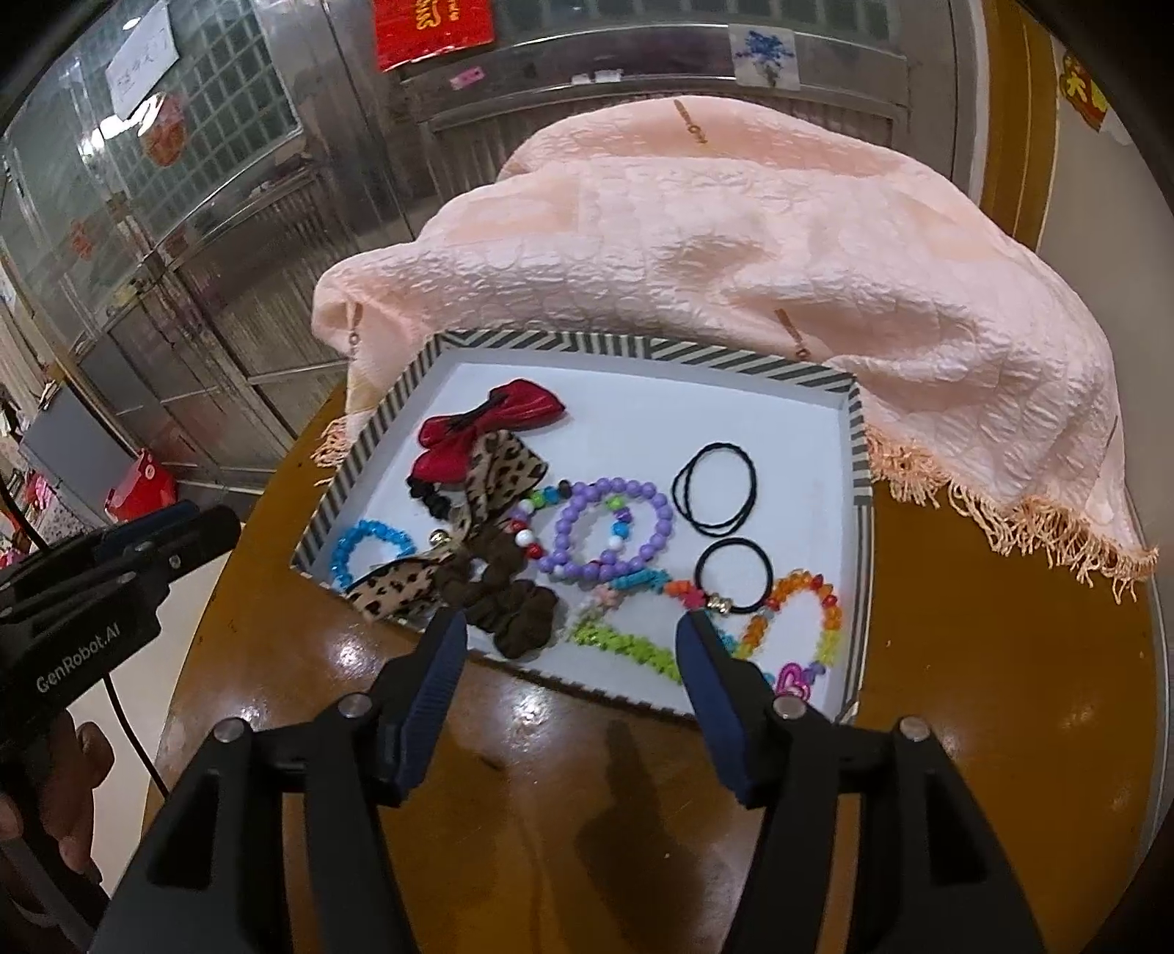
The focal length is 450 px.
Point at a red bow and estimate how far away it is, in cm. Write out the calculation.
Location: (519, 405)
Endpoints: (410, 473), (540, 386)
Size in the image = sqrt((540 - 410)^2 + (473 - 386)^2) = 156 px
True size: about 10.9 cm
Distance = focal length * true size / size in the image = 450 * 10.9 / 156 = 31.4 cm
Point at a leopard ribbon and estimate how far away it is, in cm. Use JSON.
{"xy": [503, 468], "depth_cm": 25.6}
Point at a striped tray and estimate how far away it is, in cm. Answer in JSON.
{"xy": [646, 402], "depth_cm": 31.0}
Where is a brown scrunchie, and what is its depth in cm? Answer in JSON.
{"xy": [515, 610], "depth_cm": 22.9}
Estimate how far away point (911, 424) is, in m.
0.252
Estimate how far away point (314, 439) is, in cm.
38.5
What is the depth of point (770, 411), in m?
0.285
